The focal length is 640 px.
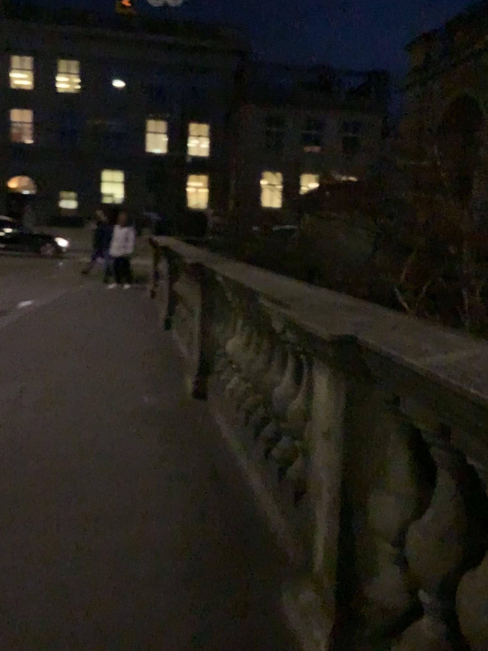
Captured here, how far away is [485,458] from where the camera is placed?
1283 millimetres

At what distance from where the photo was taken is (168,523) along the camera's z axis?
2.81 metres

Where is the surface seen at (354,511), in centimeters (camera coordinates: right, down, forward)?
(32, 54, 185)

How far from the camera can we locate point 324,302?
2084 millimetres

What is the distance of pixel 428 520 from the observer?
1548 mm

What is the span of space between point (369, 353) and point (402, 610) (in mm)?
726

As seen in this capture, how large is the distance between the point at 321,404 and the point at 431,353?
545 millimetres

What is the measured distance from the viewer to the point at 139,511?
2918 millimetres

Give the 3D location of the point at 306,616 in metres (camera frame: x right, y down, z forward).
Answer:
(0.20, 0.93, 2.05)

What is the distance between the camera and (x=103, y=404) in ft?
15.0

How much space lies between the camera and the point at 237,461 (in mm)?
3451

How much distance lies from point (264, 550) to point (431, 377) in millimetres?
1581

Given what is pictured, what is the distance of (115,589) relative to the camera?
2.30 metres

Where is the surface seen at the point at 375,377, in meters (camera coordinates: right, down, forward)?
(0.35, 0.14, 1.70)

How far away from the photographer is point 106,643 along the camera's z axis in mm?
2014

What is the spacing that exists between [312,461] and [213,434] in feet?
7.09

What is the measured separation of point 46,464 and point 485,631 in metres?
2.67
